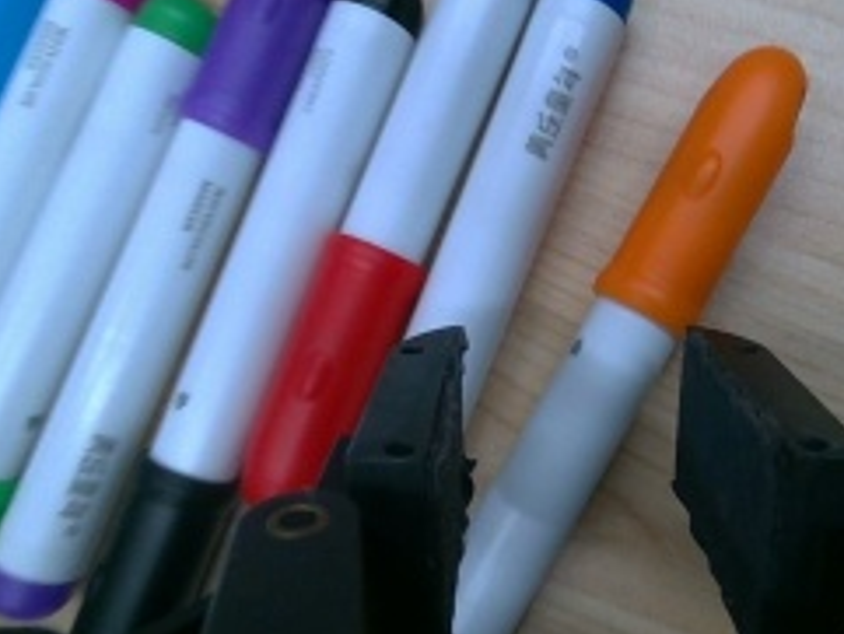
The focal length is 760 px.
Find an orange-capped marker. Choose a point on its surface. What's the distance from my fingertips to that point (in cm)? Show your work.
Where the fingertips would meet: pixel (570, 377), depth ~ 11.2 cm
Orange-capped marker: pixel (705, 201), depth ~ 11.6 cm
Ahead = object depth - fingertip depth = 11.6 - 11.2 = 0.4 cm
Right of the fingertips ~ 2.1 cm
Down from the fingertips ~ -2.7 cm
Straight-line distance = sqrt(ahead**2 + right**2 + down**2) = sqrt(0.4**2 + 2.1**2 + (-2.7)**2) = 3.4 cm
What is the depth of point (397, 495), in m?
0.069
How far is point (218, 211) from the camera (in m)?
0.127
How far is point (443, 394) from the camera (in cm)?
8.2
